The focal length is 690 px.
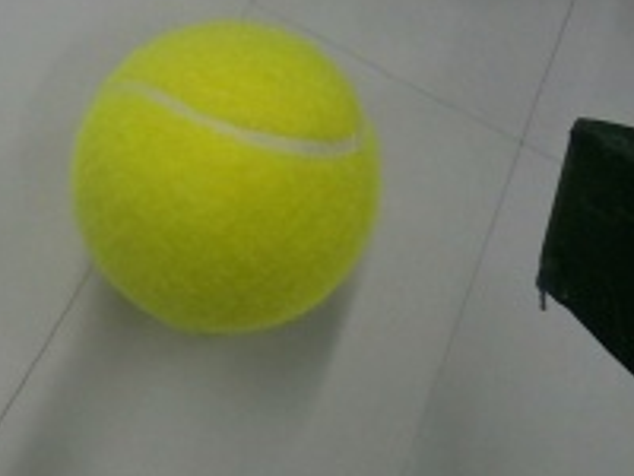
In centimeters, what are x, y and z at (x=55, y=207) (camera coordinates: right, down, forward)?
(-6.8, -0.8, 17.0)

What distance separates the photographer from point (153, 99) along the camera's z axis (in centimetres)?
12.2

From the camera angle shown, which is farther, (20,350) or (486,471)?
(486,471)

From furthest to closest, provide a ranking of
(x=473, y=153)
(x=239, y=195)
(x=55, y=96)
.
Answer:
(x=473, y=153) > (x=55, y=96) > (x=239, y=195)

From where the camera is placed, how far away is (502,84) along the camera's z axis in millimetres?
227

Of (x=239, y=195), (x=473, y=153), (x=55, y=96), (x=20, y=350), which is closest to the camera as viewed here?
(x=239, y=195)

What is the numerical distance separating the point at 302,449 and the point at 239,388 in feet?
0.068

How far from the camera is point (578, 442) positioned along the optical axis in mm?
193

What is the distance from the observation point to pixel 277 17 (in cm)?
21.1

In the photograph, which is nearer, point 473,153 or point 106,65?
point 106,65

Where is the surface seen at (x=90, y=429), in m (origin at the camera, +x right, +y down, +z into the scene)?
(-0.053, 0.045, 0.156)

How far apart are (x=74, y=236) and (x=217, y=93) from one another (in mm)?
70

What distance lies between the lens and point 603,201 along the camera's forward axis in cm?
8.9

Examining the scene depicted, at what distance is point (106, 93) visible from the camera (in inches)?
5.14

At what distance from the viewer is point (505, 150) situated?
0.218 meters

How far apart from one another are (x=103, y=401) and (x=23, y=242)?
45 millimetres

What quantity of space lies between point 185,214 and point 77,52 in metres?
0.095

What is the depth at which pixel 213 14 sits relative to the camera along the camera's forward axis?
20.5 centimetres

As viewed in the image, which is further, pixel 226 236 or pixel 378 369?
pixel 378 369

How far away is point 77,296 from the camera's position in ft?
0.541

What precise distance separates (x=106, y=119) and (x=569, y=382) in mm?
141

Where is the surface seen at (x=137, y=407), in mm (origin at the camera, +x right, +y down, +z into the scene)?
(-43, 41, 161)

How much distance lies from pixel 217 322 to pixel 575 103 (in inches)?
5.94
